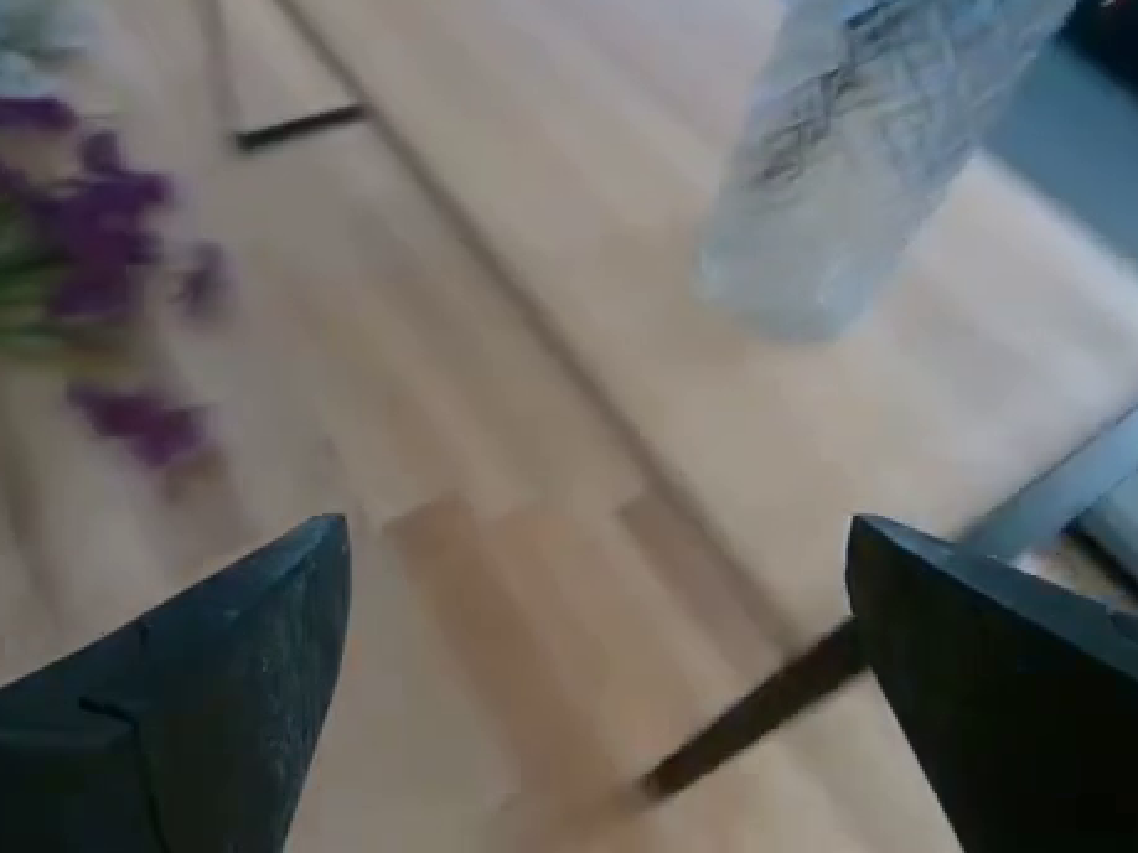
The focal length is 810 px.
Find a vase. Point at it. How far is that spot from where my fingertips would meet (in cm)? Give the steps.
Where the fingertips would meet: at (612, 545), depth ≈ 10.9 cm
Vase: at (893, 110), depth ≈ 17.6 cm
Forward = object depth - fingertip depth = 17.6 - 10.9 = 6.7 cm
Right of the fingertips ≈ 6.9 cm
Down from the fingertips ≈ -8.4 cm
Straight-line distance = √(forward² + right² + down²) = √(6.7² + 6.9² + (-8.4)²) = 12.8 cm
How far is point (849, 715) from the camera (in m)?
0.300
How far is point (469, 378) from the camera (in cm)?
38.9
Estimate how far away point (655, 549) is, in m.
0.350
